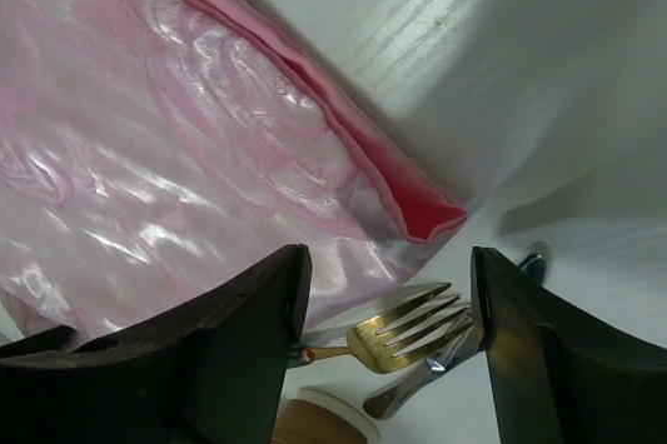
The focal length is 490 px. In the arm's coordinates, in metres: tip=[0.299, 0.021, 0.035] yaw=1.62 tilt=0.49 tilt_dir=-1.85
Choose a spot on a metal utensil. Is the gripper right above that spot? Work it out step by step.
Metal utensil: pixel (376, 344)
Where the gripper would land: (393, 249)
Gap right in the image ≈ -0.009 m
Gap up in the image ≈ -0.061 m
Image right, in the arm's axes = (cos(yaw), sin(yaw)) = (cos(1.62), sin(1.62)) = (-0.049, 0.999)
Image up, in the arm's axes = (-sin(yaw), cos(yaw)) = (-0.999, -0.049)
Move = gap right * image right + gap up * image up = -0.009 * (-0.049, 0.999) + (-0.061) * (-0.999, -0.049) = (0.061, -0.006) m
New position = tip + move = (0.299, 0.021) + (0.061, -0.006) = (0.360, 0.015) m
Distance to move = sqrt(0.061^2 + (-0.006)^2) = 0.061 m
Lined up (within 0.02 m)? 0.061 >= 0.02, so no
